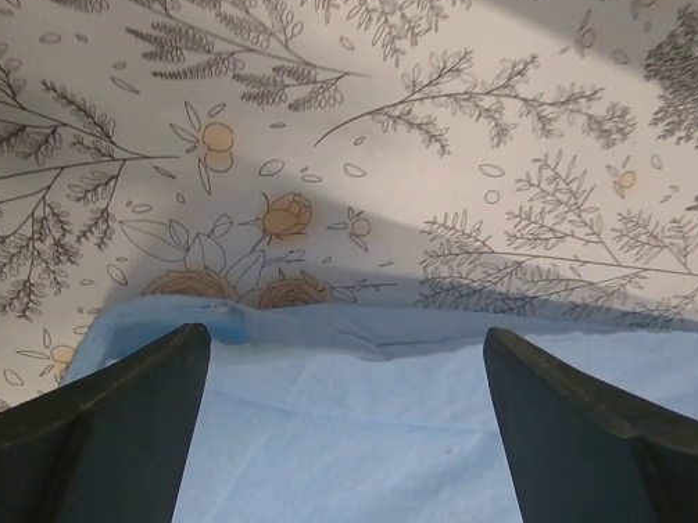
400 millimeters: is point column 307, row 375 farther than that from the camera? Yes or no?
no
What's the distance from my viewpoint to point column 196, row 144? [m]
0.188
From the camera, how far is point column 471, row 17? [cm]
18.8
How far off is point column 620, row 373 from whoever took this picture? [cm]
27.2
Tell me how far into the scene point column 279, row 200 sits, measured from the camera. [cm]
20.3
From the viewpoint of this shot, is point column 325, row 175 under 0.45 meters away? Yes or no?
yes
